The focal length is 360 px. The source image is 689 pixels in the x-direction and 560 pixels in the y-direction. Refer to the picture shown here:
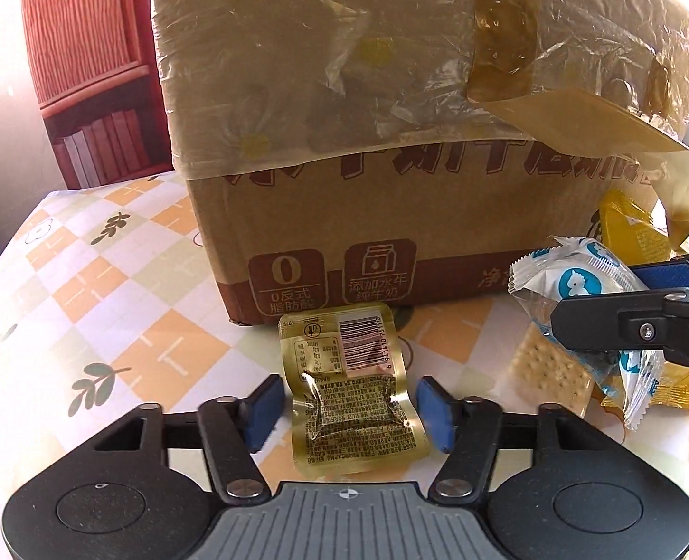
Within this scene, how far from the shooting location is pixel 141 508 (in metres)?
0.047

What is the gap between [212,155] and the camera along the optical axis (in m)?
0.117

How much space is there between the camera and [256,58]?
96mm

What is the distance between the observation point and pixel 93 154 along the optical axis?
41.2cm

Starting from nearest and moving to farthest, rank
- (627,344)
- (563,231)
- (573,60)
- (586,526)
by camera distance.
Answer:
(586,526) < (627,344) < (573,60) < (563,231)

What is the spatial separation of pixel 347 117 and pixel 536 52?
0.081 metres

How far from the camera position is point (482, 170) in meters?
0.140

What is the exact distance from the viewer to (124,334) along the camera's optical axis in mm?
186

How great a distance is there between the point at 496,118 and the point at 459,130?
0.057 ft

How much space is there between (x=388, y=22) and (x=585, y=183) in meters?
0.132

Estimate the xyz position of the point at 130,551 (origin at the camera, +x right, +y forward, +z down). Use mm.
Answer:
(-35, 36, 42)

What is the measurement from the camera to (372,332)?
0.174 metres

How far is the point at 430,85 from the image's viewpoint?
0.361 feet

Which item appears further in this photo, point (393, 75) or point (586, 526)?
point (393, 75)

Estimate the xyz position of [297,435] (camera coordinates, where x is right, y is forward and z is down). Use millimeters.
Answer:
(-20, 143, 67)

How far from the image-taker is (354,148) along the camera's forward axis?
0.122 metres

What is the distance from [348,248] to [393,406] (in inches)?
2.91

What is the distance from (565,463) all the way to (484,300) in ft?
0.495

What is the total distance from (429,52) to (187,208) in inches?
9.77

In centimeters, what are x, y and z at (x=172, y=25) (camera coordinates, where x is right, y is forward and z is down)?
(-5.5, 8.2, -8.2)

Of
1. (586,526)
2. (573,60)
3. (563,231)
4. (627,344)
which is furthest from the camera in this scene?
(563,231)

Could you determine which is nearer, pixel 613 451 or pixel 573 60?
pixel 613 451

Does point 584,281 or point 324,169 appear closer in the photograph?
point 584,281
